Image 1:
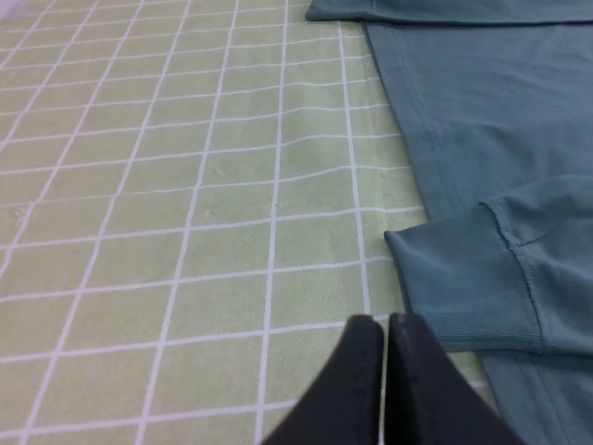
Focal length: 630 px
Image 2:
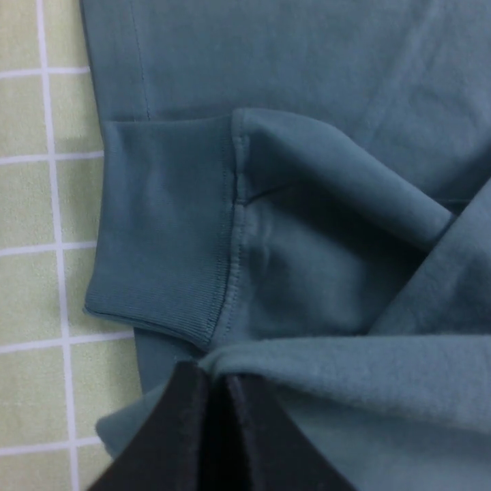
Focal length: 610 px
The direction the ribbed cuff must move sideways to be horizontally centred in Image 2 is right.
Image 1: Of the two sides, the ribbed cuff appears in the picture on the right.
